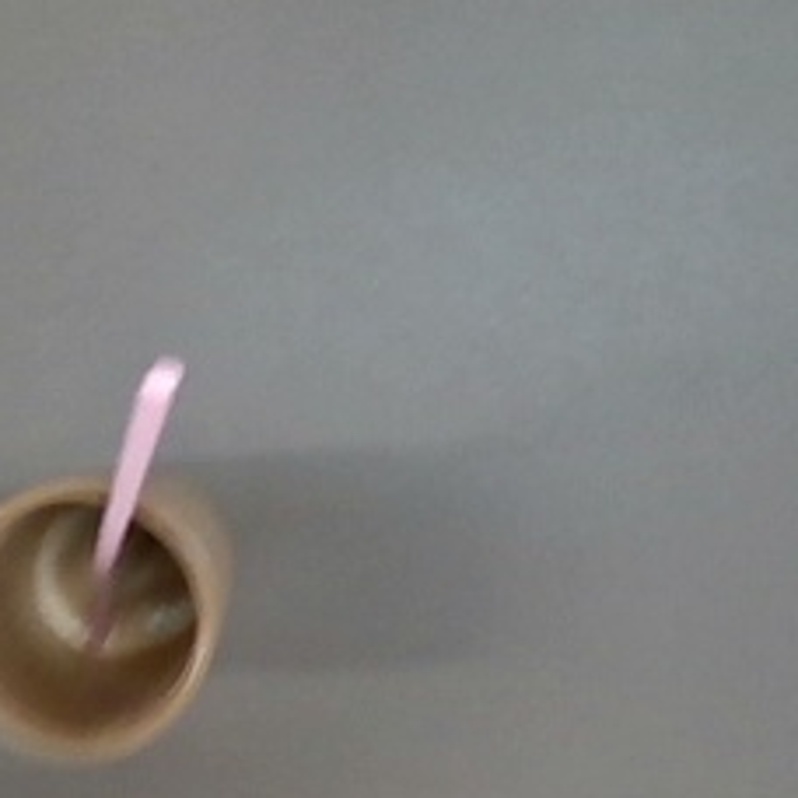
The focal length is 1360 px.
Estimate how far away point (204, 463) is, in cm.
51.1
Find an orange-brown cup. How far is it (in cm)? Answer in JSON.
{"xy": [50, 694], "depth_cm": 44.9}
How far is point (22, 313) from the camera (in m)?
0.503
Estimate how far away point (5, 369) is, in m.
0.507
